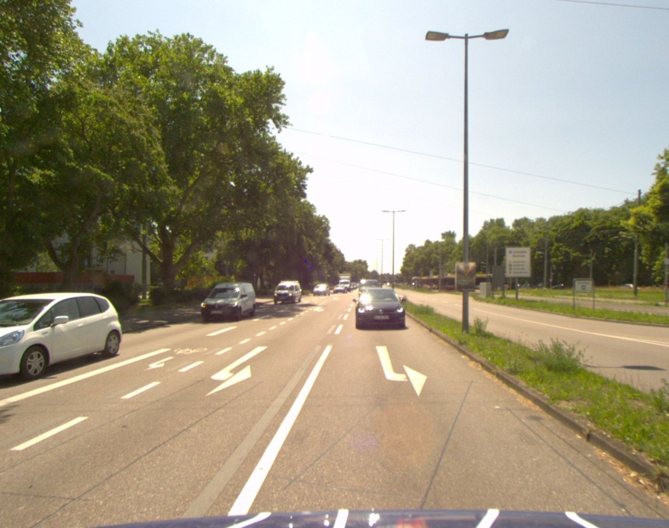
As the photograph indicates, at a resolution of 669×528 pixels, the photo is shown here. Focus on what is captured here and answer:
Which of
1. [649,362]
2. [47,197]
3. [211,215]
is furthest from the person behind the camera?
[211,215]

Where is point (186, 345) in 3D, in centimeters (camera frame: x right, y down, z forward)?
(-436, 242, 1304)

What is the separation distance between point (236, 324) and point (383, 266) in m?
54.4

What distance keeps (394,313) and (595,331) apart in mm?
7311

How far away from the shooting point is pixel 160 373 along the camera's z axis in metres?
8.77

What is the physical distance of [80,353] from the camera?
9097mm

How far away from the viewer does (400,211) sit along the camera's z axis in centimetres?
4426

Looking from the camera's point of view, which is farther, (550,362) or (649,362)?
(649,362)

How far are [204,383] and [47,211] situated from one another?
42.8ft

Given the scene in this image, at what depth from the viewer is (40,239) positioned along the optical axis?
55.4 ft

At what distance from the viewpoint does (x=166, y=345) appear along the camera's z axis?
13223mm

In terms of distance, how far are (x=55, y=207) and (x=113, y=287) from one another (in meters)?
8.69

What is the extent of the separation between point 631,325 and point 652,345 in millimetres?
7231

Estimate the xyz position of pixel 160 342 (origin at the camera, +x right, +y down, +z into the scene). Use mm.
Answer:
(-5412, 2471, 13740)

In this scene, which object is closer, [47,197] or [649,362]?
[649,362]

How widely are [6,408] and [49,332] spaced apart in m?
2.13

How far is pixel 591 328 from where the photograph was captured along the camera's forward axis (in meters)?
17.0

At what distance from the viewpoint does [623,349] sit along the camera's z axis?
36.5 ft

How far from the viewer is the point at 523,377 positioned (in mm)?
6973

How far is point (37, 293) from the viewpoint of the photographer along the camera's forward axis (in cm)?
1944

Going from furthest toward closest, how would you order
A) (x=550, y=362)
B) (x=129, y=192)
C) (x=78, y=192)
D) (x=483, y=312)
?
(x=483, y=312), (x=129, y=192), (x=78, y=192), (x=550, y=362)

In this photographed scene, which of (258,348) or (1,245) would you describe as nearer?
(258,348)

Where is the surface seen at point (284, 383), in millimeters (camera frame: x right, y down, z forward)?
(-874, 2085, 7590)
